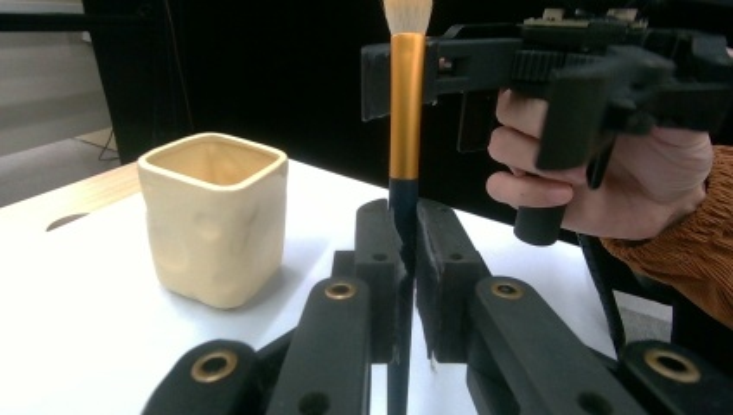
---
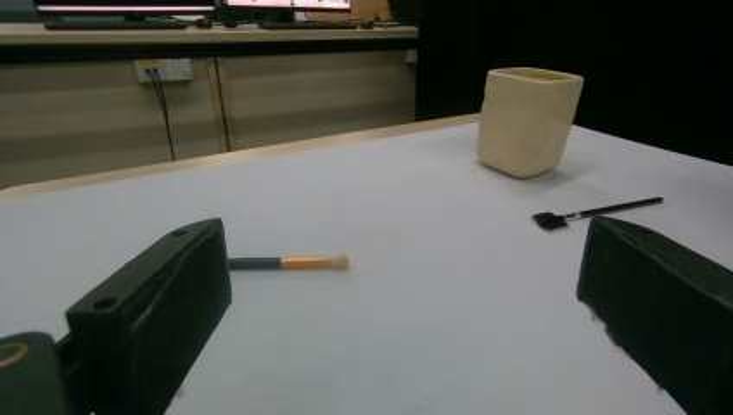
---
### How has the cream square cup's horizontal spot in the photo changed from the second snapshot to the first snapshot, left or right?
left

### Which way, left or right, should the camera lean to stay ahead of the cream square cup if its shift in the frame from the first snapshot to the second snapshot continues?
right

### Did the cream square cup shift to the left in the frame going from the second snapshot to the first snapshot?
yes

